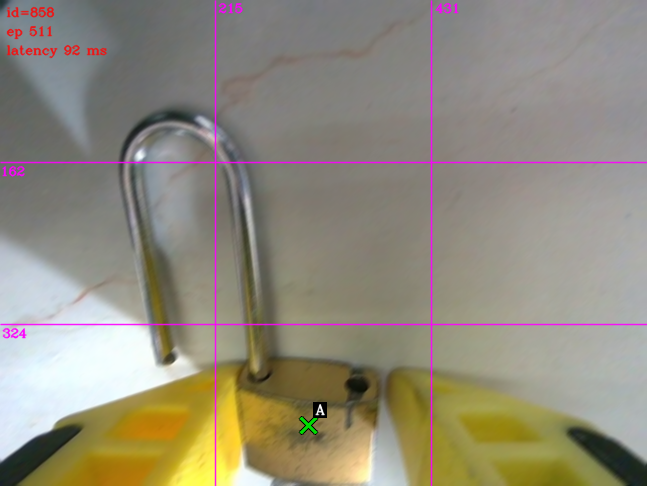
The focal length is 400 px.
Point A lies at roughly 8.5cm from the camera.
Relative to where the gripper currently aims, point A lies 0.4cm left and 0.1cm down.
